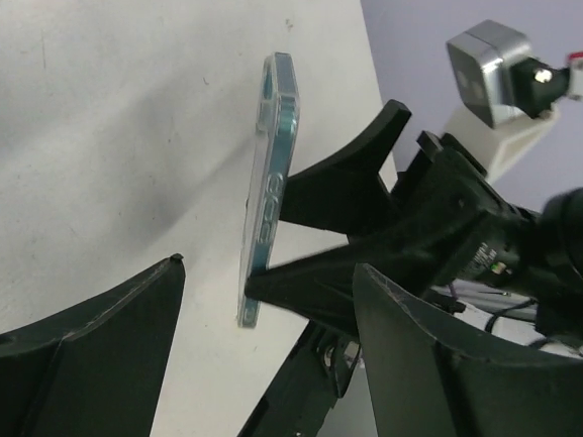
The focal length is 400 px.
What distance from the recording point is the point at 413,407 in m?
0.08

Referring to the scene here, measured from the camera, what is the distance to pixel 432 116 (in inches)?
26.06

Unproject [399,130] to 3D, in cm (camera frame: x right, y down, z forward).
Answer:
(6.8, -5.5, 25.2)

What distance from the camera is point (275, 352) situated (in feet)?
1.48

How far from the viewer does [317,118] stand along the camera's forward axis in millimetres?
488

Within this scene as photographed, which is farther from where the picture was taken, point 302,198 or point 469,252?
point 302,198

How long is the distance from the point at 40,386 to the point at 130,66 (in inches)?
10.67

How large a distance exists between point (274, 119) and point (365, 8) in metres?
0.54

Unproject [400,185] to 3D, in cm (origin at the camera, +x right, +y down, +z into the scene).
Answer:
(7.1, -2.2, 26.2)

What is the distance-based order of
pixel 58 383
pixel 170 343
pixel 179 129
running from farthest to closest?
pixel 179 129 → pixel 170 343 → pixel 58 383

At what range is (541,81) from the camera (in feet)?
0.59

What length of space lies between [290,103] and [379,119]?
0.389 feet

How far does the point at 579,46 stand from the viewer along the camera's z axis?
0.52 meters

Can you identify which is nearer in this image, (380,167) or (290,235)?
(380,167)

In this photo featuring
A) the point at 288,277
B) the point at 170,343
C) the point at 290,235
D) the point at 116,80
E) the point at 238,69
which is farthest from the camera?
the point at 290,235

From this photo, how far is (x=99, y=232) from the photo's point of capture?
0.892 ft

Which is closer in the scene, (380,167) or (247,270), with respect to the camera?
(247,270)

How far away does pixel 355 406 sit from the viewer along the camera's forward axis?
0.63 metres

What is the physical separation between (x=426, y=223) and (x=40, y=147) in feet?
0.75

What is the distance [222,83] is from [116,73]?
104 millimetres

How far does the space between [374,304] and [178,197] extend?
24.5cm

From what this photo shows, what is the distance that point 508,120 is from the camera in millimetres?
198

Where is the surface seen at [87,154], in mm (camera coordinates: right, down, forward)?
(-137, -43, 262)
